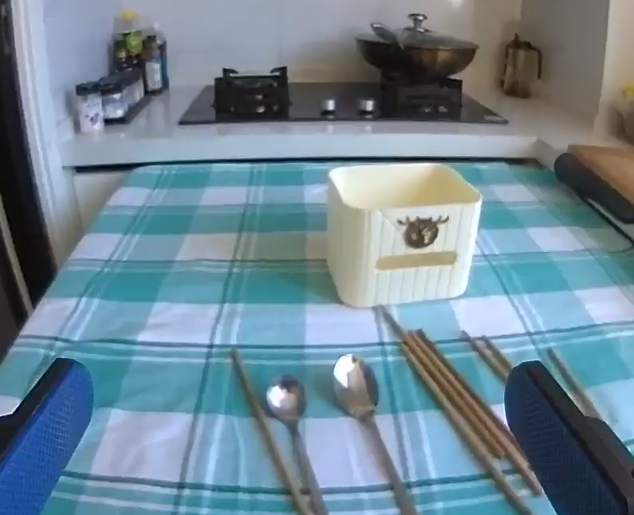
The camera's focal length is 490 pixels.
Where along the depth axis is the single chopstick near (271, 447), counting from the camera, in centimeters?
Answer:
Close to 39.3 cm.
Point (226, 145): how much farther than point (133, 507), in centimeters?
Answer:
62.6 cm, approximately.
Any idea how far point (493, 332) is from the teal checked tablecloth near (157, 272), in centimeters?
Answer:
I get 42.2 cm.
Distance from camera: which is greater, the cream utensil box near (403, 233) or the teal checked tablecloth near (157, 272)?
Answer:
The teal checked tablecloth is more distant.
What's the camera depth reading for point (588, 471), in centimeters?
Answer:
7.4 cm from the camera.
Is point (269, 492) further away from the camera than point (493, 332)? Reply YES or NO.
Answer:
NO
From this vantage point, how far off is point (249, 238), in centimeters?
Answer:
70.9 cm, roughly.
